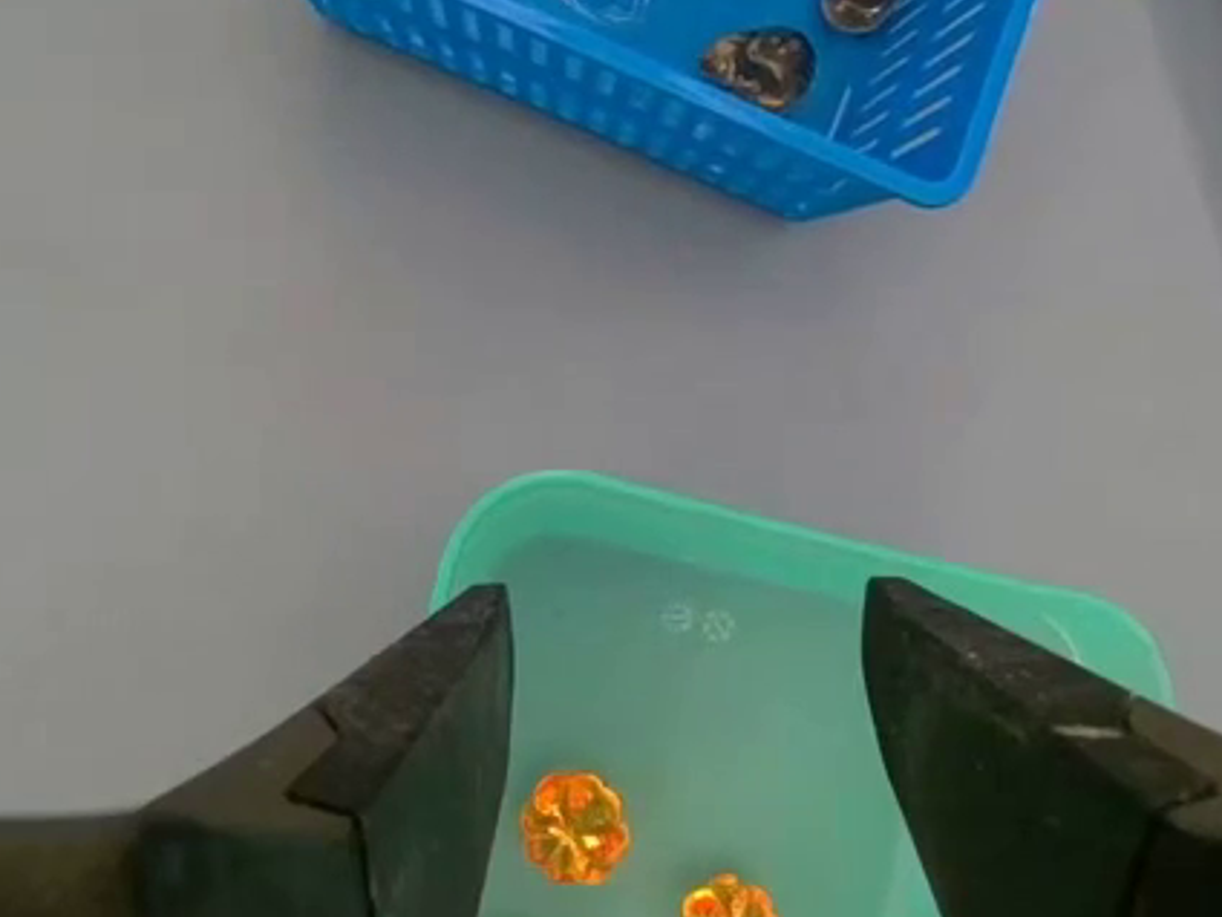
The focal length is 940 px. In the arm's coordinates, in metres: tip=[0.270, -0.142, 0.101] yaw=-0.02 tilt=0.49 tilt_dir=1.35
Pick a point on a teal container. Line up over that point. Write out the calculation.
Teal container: pixel (687, 601)
Spot straight below the gripper: (594, 623)
Gap right in the picture: about 0.022 m
Gap up in the picture: about 0.005 m
Picture right, in the arm's axes = (cos(yaw), sin(yaw)) = (cos(-0.02), sin(-0.02)) = (1.000, -0.020)
Picture up, in the arm's axes = (-sin(yaw), cos(yaw)) = (0.020, 1.000)
Move = gap right * picture right + gap up * picture up = 0.022 * (1.000, -0.020) + 0.005 * (0.020, 1.000) = (0.022, 0.005) m
Goal = tip + move = (0.270, -0.142) + (0.022, 0.005) = (0.292, -0.137) m
Length of the move = sqrt(0.022^2 + 0.005^2) = 0.023 m
Lined up to begin with (within 0.02 m)? 0.023 >= 0.02, so no
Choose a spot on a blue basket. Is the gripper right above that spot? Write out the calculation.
Blue basket: pixel (577, 36)
Spot straight below the gripper: (594, 623)
Gap right in the picture: about -0.009 m
Gap up in the picture: about 0.103 m
Picture right, in the arm's axes = (cos(yaw), sin(yaw)) = (cos(-0.02), sin(-0.02)) = (1.000, -0.020)
Picture up, in the arm's axes = (-sin(yaw), cos(yaw)) = (0.020, 1.000)
Move = gap right * picture right + gap up * picture up = -0.009 * (1.000, -0.020) + 0.103 * (0.020, 1.000) = (-0.007, 0.103) m
Goal = tip + move = (0.270, -0.142) + (-0.007, 0.103) = (0.263, -0.039) m
Length of the move = sqrt((-0.007)^2 + 0.103^2) = 0.103 m
Lined up (within 0.02 m)? 0.103 >= 0.02, so no
